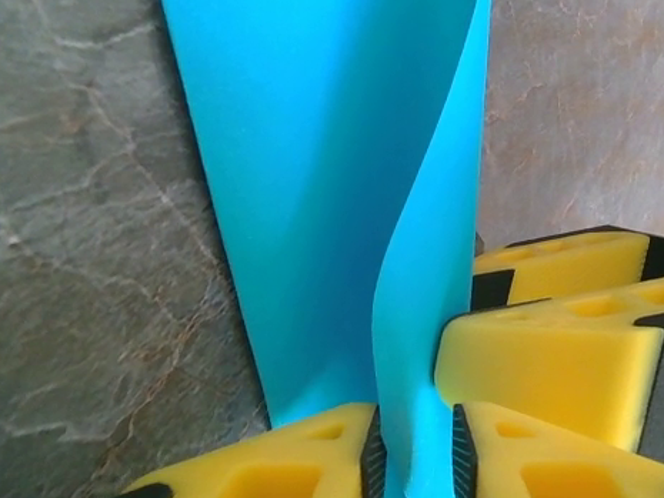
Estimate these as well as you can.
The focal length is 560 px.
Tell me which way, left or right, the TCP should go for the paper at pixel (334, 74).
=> left
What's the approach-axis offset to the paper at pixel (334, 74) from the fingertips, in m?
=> 0.025 m
